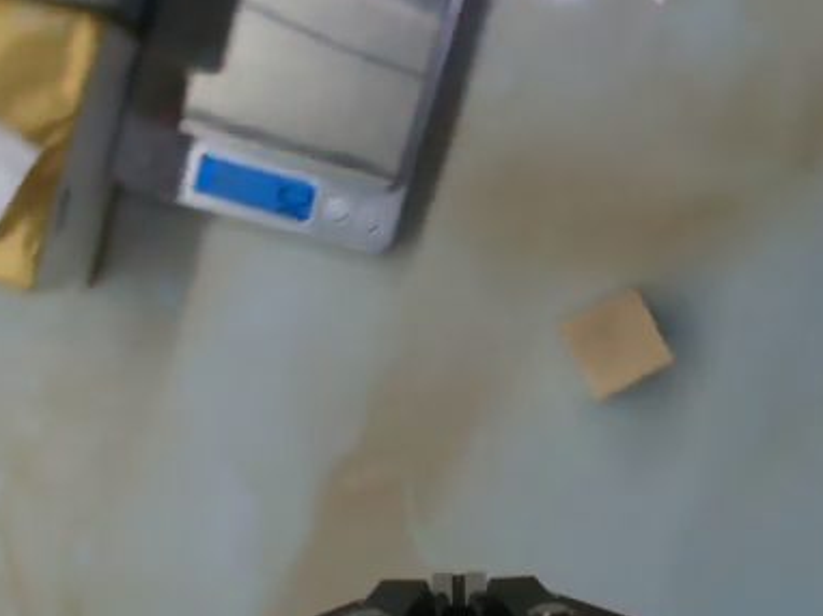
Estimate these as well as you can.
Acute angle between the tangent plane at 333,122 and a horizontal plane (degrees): 2°
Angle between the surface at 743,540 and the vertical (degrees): 90°
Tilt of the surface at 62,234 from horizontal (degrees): 88°
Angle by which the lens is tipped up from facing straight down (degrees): 4°
